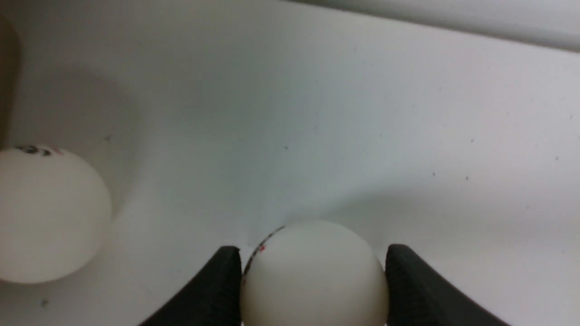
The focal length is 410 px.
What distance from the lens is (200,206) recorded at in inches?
5.59

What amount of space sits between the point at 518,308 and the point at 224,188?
107 millimetres

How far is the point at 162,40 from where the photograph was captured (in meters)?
0.14

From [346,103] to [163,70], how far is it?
0.07 m

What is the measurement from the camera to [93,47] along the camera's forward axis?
0.14 m

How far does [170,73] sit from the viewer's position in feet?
0.47

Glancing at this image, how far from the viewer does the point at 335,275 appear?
100mm

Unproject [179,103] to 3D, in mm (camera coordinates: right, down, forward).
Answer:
(-41, -23, 143)

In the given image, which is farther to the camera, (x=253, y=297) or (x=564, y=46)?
(x=564, y=46)

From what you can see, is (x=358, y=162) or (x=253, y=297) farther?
(x=358, y=162)

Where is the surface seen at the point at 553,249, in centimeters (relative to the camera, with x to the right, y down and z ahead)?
(8.6, 2.7, 13.9)

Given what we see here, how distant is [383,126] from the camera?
0.464 ft

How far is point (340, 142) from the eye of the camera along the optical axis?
14.1 centimetres

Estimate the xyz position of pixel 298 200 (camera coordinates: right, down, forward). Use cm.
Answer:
(0.0, 1.1, 14.1)

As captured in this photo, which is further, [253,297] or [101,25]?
[101,25]

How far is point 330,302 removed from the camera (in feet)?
0.32

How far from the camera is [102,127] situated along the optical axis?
14.4 centimetres

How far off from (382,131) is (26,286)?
13.5 centimetres

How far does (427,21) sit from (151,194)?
0.11 metres

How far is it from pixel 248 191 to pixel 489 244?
0.08 m

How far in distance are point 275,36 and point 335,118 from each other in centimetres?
3.6
